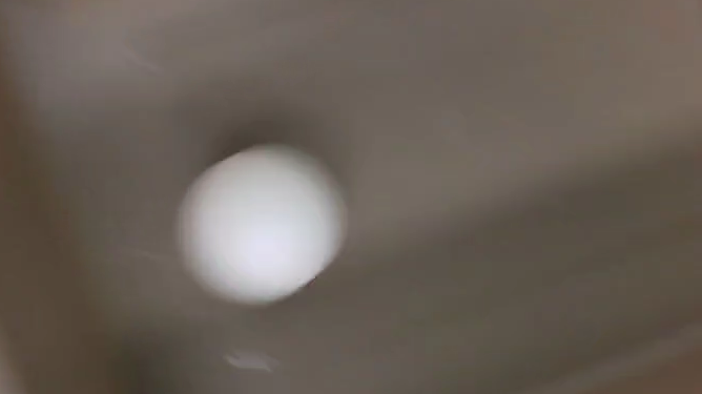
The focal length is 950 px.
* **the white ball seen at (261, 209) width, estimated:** 4.9 cm
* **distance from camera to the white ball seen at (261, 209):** 25.7 cm
